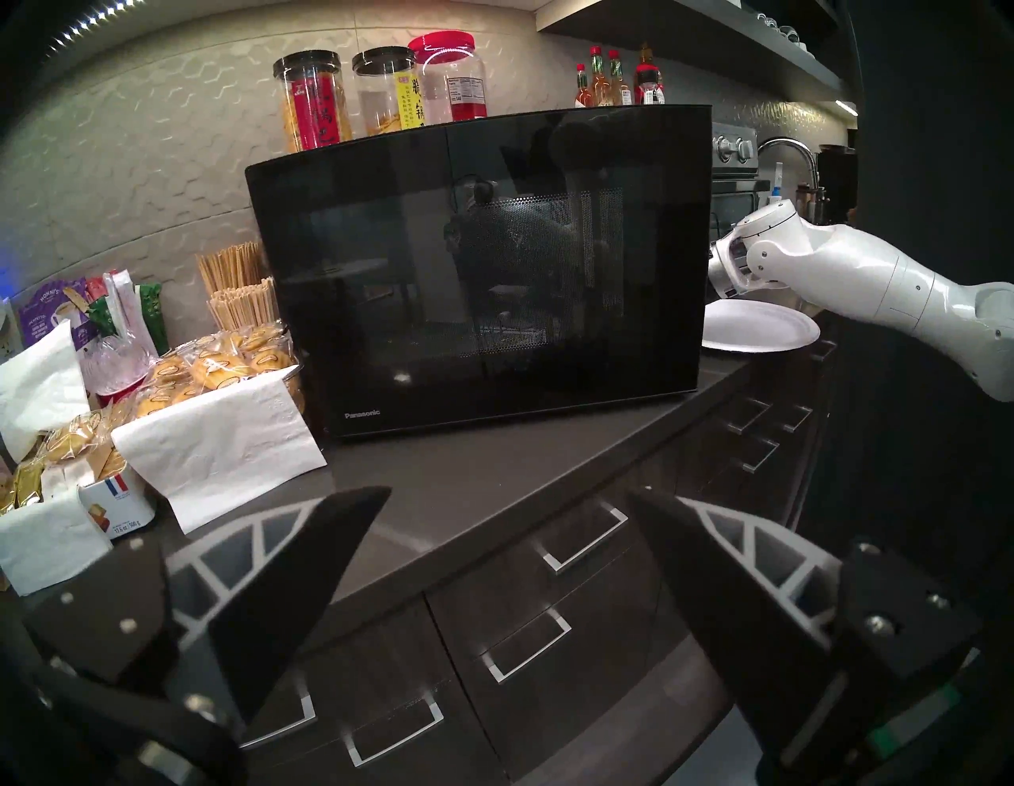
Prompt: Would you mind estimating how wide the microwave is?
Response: 28.9 centimetres

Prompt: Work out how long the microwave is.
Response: 42.6 centimetres

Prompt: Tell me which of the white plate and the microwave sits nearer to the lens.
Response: The microwave

